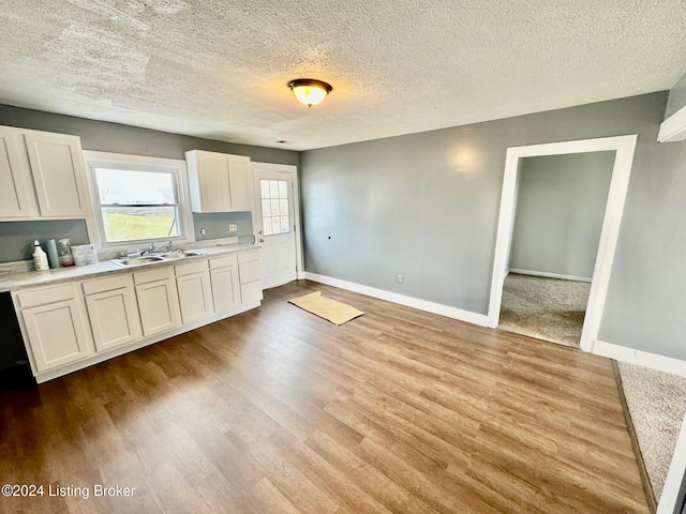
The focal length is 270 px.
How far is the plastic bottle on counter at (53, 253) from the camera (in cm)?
268.5
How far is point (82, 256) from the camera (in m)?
2.868
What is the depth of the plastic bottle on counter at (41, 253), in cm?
260.7
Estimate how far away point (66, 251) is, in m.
2.777
